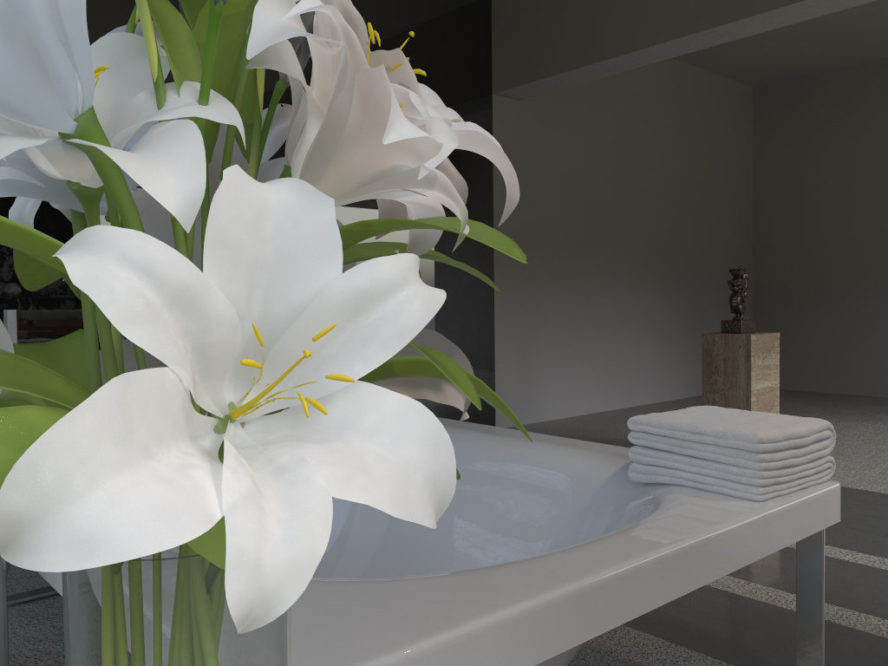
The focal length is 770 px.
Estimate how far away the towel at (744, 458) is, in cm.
164.8
